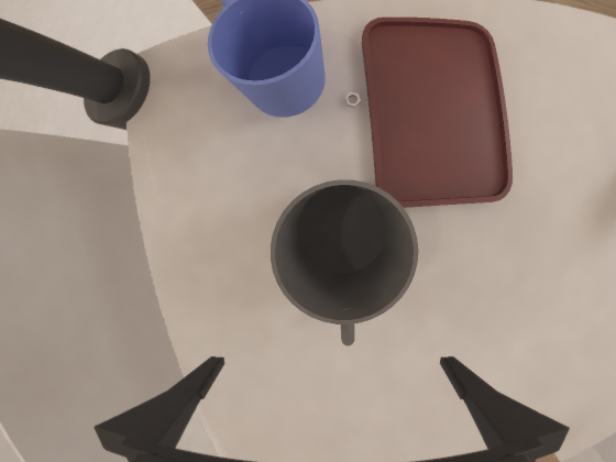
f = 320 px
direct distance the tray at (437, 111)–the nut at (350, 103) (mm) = 84
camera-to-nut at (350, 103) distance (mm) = 276
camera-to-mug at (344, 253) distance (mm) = 299
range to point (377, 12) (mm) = 265
